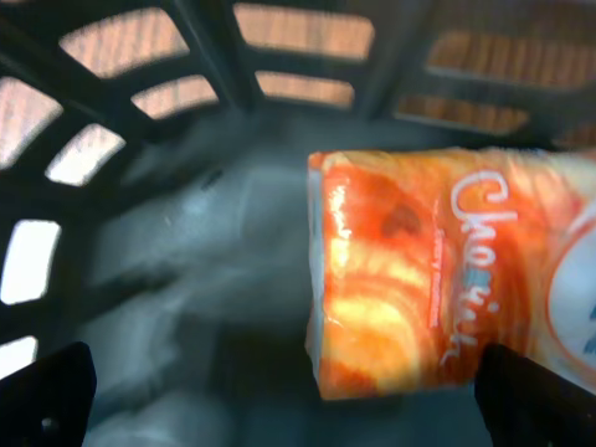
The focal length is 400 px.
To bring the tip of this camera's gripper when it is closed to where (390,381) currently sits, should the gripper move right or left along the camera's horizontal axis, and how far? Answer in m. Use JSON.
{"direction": "right", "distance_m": 0.024}

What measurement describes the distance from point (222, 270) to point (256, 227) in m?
0.01

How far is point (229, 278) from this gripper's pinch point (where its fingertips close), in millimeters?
30

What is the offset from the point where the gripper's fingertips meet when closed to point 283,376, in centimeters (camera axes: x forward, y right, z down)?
(1.9, 0.0, 1.0)

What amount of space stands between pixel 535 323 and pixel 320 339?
4.4 cm

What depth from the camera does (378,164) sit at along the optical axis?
8.7 cm

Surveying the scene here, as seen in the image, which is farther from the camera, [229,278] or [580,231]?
[229,278]

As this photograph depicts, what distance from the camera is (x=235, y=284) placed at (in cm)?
11.3

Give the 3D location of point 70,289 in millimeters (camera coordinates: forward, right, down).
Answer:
(102, -59, 17)

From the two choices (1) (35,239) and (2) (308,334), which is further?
(2) (308,334)

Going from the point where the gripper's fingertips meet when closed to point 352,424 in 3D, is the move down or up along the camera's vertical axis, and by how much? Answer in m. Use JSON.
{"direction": "down", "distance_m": 0.023}

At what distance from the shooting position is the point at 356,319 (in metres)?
0.09

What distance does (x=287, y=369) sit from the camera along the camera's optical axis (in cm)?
11.4

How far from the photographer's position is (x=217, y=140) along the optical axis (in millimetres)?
107

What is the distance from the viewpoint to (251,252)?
11.3cm

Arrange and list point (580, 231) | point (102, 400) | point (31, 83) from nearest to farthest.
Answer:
point (31, 83), point (580, 231), point (102, 400)

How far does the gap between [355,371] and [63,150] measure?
2.99 inches

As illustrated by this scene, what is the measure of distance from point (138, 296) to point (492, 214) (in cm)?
9.2

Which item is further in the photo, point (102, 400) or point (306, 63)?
point (102, 400)

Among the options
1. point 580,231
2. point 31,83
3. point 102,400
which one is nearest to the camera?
point 31,83

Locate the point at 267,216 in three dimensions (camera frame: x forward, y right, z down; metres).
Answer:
(0.112, -0.009, -0.002)

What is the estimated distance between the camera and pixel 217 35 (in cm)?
6.6

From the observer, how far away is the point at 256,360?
0.373ft

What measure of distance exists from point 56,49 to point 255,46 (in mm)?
31

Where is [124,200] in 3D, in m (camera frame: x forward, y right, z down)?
(0.106, -0.047, -0.006)

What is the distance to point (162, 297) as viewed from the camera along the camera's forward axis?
0.11 m

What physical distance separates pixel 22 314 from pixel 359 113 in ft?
0.29
